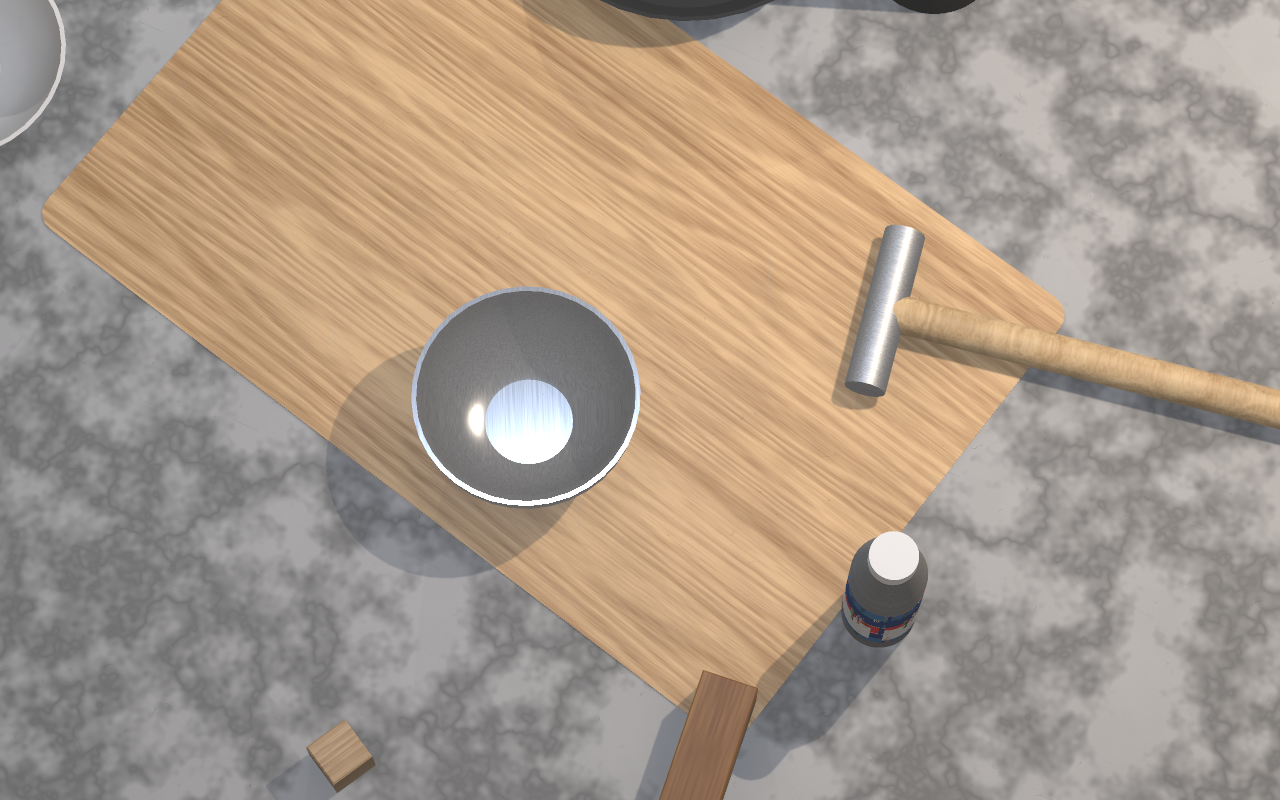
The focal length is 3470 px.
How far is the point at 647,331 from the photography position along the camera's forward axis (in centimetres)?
225.9

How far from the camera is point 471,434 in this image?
87.90 inches

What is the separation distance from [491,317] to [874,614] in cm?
31.9

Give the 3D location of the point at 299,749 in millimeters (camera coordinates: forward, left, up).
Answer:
(2181, 214, -220)

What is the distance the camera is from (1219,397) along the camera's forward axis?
2220mm

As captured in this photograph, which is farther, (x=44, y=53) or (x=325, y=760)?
(x=44, y=53)

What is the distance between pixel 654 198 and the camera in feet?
7.499

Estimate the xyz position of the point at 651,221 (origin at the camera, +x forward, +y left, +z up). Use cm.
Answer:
(228.1, -0.8, 11.7)

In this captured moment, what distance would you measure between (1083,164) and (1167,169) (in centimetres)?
5.5

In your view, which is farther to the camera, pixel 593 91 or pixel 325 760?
pixel 593 91

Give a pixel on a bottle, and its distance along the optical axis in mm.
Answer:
(884, 590), 2086 mm

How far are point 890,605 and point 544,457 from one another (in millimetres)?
266

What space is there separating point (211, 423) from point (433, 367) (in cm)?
15.4

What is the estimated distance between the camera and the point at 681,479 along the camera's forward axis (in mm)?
2230

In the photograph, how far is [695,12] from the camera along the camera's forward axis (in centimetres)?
229.3

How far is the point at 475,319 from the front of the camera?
2.216m

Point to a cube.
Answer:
[341,756]

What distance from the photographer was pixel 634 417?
2176 mm
